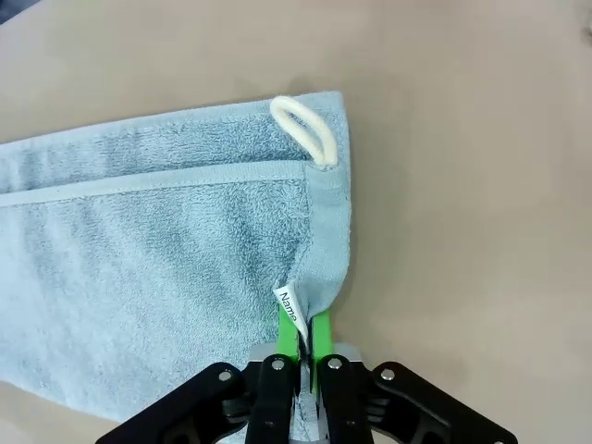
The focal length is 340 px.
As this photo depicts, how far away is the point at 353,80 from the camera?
0.447 feet

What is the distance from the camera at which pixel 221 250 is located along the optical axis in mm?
144

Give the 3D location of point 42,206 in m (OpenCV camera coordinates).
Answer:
(-0.153, -0.014, 0.160)

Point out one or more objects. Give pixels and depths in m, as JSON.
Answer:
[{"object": "pale blue-grey towel", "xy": [158, 232], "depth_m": 0.150}]

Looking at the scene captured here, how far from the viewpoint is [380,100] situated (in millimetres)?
137

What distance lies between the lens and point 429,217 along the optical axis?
0.477ft

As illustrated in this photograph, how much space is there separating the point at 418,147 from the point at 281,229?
7.0 cm

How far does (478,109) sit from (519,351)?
5.35 inches

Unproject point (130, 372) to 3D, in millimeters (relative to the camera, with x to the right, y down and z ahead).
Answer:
(-103, 88, 178)

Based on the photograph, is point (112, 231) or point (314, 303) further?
point (112, 231)

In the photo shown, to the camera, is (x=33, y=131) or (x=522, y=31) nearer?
(x=522, y=31)

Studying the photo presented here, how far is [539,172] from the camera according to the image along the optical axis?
13.5 centimetres

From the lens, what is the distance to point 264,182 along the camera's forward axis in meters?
0.136

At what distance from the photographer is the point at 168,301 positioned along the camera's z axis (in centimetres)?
16.1

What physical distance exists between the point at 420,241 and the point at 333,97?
0.248ft

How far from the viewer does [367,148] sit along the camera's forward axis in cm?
14.2

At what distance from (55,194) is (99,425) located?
0.179 m

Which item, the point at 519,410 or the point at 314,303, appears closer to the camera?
the point at 314,303
